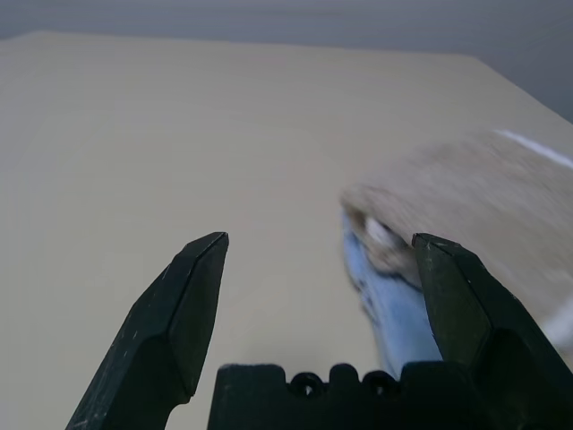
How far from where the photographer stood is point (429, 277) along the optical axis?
4.26 inches

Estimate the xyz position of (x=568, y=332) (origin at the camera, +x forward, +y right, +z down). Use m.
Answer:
(0.188, 0.156, 0.061)

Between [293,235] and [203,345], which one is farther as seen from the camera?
[293,235]

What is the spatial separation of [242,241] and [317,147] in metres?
0.187

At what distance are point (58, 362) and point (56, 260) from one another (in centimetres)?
9.0

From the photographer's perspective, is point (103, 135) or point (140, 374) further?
point (103, 135)

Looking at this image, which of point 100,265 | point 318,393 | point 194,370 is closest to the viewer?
point 318,393

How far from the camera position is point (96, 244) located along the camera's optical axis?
0.268 m

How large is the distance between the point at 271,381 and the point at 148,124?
456 millimetres

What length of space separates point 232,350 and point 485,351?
0.156m

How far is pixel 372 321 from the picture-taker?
23.3 cm

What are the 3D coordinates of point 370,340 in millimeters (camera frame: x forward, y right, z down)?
(221, 57, 76)

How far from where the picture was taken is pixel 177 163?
1.269ft

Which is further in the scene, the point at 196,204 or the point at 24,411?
the point at 196,204

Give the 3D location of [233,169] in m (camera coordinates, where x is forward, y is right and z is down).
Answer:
(0.383, -0.051, -0.054)

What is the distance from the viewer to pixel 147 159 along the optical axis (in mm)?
388

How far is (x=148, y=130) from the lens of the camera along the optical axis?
44.7 centimetres

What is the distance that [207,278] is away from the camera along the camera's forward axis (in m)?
0.103

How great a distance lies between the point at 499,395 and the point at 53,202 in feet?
1.136

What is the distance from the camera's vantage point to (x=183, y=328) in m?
0.084

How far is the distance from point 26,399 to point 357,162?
1.138ft

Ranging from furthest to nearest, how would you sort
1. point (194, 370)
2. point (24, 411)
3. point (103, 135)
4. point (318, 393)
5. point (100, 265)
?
point (103, 135) > point (100, 265) > point (24, 411) > point (194, 370) > point (318, 393)

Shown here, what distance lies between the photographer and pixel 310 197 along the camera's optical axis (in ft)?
1.145
